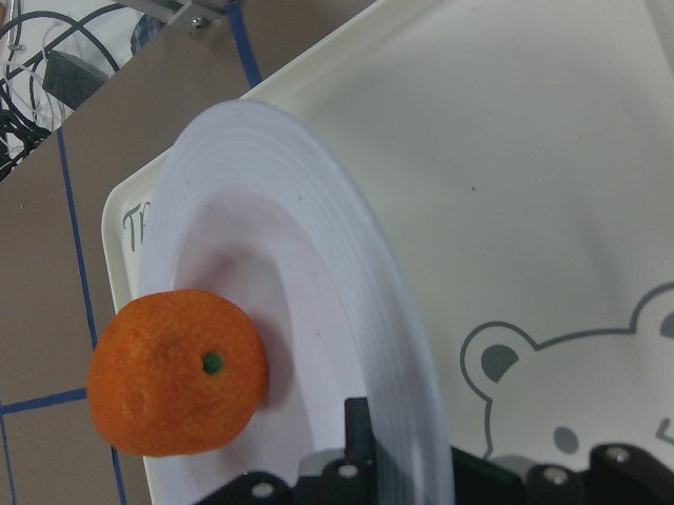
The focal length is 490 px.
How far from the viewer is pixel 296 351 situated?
0.687 feet

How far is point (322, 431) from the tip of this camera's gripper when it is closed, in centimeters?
4.4

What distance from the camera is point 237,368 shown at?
0.21 meters

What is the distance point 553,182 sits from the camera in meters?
0.19

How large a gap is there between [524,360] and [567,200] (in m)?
0.07

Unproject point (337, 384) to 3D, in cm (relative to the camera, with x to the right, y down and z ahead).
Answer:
(-0.1, 5.0, 18.6)

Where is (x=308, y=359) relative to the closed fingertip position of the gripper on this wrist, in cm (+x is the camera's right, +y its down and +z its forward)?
(-2.5, -1.3, 4.3)

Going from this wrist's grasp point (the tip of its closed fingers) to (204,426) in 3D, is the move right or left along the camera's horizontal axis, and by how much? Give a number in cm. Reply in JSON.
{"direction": "left", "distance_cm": 6.8}

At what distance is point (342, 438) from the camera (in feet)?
0.60

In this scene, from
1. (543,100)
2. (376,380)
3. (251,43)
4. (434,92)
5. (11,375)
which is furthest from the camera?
(11,375)

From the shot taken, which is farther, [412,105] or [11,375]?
[11,375]

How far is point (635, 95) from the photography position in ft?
0.58

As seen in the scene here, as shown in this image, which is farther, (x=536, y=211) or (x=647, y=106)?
(x=536, y=211)

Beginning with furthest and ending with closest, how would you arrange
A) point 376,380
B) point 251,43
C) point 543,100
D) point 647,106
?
point 251,43, point 543,100, point 647,106, point 376,380

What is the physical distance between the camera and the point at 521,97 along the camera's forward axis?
0.20 metres

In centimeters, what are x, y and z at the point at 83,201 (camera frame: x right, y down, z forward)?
(-22.0, -4.4, 42.1)

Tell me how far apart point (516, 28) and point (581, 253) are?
0.10 m

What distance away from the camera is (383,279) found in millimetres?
128

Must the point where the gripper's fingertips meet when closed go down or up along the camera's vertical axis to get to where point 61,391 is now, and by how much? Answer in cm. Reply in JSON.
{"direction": "down", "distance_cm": 7.4}

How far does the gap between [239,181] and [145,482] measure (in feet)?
1.02

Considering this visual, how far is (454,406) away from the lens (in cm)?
22.2

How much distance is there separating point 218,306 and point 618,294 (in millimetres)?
163

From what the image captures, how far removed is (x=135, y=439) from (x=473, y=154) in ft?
0.61

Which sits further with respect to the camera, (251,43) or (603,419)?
(251,43)

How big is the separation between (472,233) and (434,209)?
0.069ft

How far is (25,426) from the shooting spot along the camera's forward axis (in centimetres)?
51.3

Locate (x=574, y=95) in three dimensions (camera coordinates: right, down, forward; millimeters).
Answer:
(91, -61, 189)
